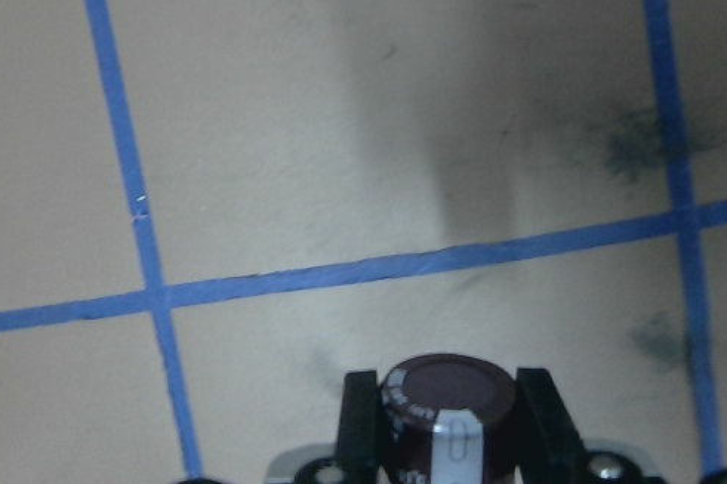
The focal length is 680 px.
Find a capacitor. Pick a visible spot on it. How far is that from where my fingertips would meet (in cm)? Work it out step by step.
Where the fingertips would meet: pixel (444, 412), depth ≈ 16.0 cm
Capacitor: pixel (449, 464), depth ≈ 13.5 cm
Forward = object depth - fingertip depth = 13.5 - 16.0 = -2.5 cm
Right of the fingertips ≈ -0.1 cm
Down from the fingertips ≈ 0.1 cm
Distance = √(forward² + right² + down²) = √((-2.5)² + (-0.1)² + 0.1²) = 2.5 cm
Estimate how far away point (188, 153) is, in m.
0.31
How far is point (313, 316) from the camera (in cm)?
31.7
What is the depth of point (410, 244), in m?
0.31
